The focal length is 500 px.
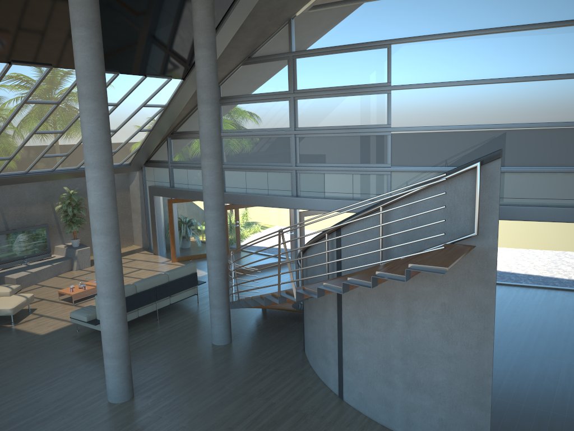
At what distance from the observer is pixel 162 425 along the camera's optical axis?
22.2 feet

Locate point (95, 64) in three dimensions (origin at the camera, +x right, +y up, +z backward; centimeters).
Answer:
(-254, 200, -661)

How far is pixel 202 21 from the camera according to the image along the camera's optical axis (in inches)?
327

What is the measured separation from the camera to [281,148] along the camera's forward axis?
1262 centimetres

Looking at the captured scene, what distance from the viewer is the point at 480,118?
401 inches

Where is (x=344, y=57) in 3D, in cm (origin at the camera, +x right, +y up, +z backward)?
(131, 359, -1131)

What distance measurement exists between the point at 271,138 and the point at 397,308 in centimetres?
750

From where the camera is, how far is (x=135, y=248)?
57.1ft

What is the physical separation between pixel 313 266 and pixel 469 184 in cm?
189

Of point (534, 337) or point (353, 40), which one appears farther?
point (353, 40)

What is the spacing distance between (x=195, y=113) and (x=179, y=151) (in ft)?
4.67

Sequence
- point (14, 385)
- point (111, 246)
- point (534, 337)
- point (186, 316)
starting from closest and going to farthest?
point (111, 246)
point (14, 385)
point (534, 337)
point (186, 316)

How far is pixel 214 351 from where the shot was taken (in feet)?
29.6

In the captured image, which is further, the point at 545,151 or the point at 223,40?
the point at 223,40

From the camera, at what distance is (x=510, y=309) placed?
1061 centimetres

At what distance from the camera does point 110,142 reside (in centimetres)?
690

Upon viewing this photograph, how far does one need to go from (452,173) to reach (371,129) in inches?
239

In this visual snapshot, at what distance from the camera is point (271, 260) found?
14.5 metres

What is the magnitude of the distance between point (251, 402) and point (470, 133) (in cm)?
690

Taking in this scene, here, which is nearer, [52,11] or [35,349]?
[52,11]

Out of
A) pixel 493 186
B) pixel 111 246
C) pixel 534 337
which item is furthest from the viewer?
pixel 534 337

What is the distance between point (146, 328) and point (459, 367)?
6635 millimetres

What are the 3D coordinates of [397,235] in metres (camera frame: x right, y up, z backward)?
(1.33, -0.25, -6.01)
